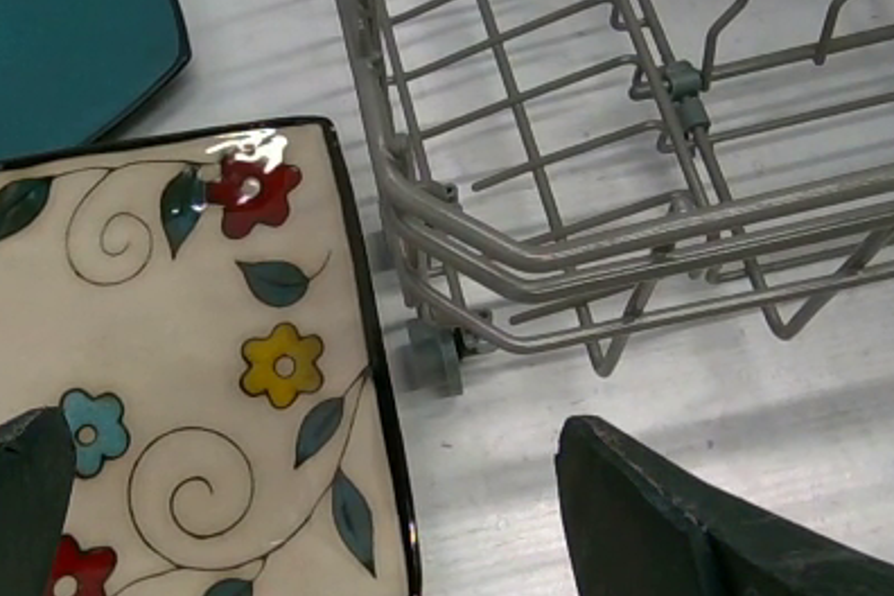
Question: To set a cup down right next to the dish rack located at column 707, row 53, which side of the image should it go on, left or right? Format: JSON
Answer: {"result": "right"}

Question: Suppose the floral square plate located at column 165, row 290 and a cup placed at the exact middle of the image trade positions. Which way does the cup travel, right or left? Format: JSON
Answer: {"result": "left"}

